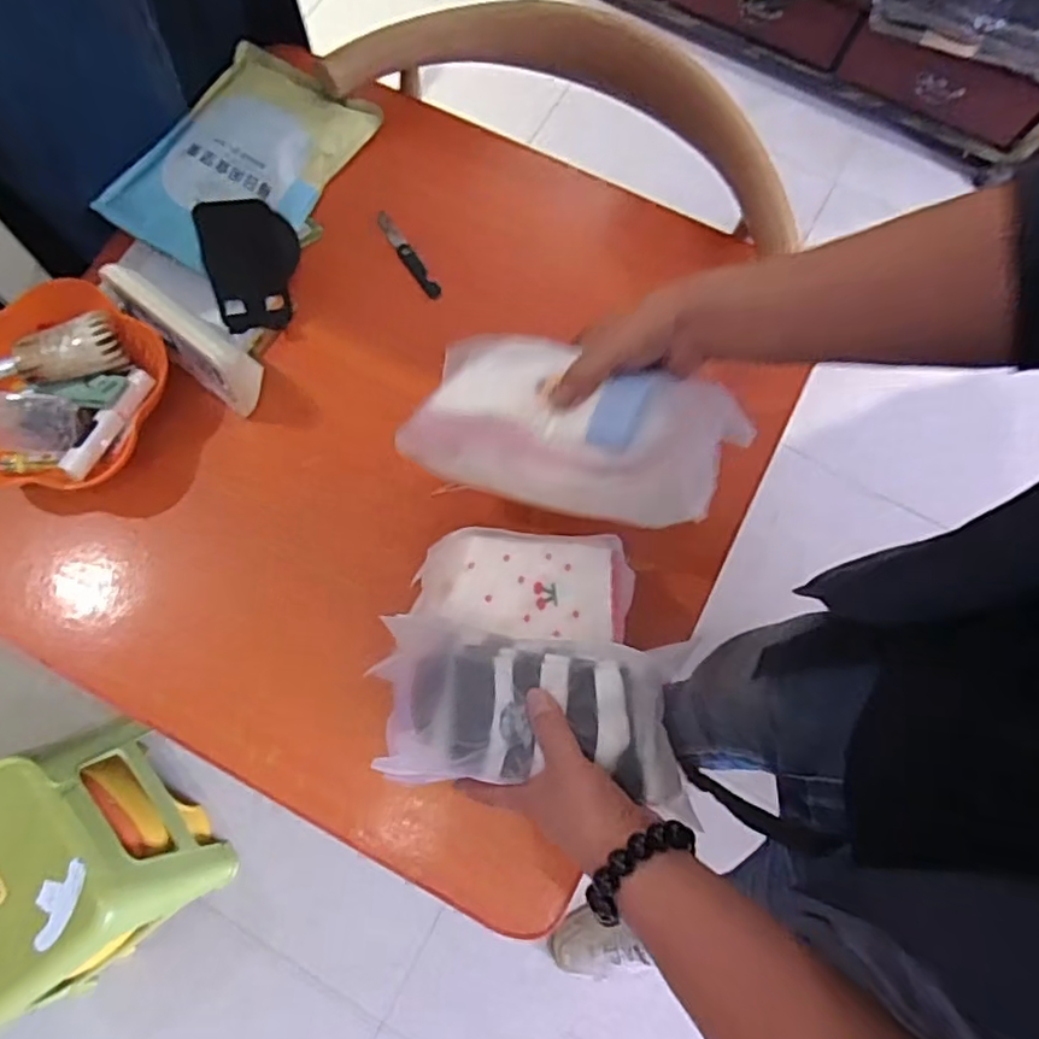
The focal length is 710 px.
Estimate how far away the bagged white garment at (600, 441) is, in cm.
51.7
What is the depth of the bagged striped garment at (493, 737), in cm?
46.4
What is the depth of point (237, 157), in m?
0.68
